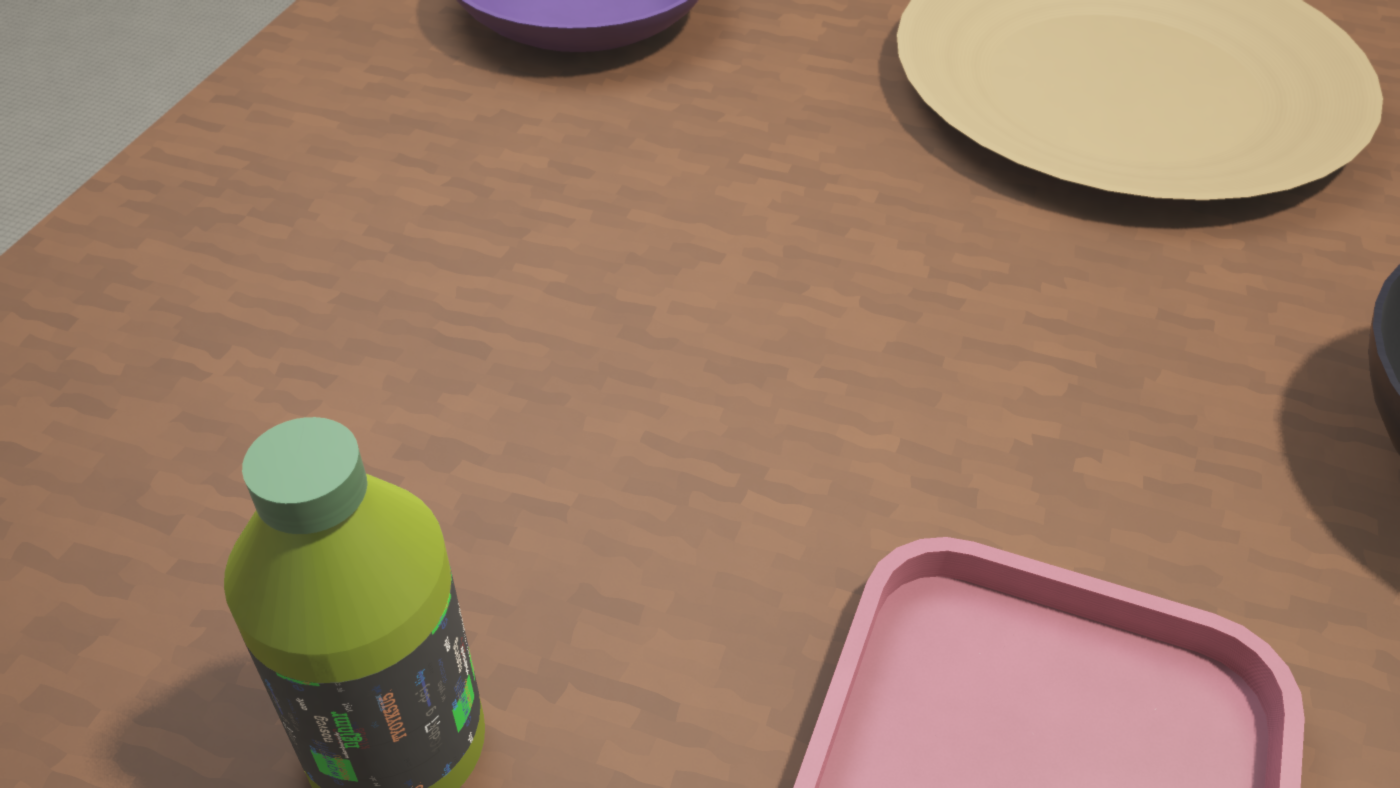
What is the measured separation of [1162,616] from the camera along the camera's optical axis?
0.457 metres

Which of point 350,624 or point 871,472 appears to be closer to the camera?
point 350,624

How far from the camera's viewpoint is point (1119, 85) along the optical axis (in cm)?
72.3

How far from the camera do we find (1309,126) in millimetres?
683

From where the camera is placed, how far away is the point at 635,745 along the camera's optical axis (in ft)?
1.439

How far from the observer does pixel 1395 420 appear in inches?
18.92

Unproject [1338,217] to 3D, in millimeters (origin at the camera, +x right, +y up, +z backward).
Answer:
(329, 91, -647)

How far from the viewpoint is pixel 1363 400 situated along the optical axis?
0.557 m

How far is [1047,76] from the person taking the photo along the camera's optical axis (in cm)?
72.9

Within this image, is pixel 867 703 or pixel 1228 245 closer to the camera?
pixel 867 703

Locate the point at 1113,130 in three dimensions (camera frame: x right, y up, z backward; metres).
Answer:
(0.228, 0.145, -0.692)

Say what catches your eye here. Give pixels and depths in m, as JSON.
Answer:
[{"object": "plate", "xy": [1148, 89], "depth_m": 0.721}]

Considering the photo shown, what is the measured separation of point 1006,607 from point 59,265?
1.549ft

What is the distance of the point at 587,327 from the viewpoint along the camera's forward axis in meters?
0.585

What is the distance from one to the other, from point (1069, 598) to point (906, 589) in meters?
0.060

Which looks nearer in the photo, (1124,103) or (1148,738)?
(1148,738)

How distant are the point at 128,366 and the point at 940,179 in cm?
41.1

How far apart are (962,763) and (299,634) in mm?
227
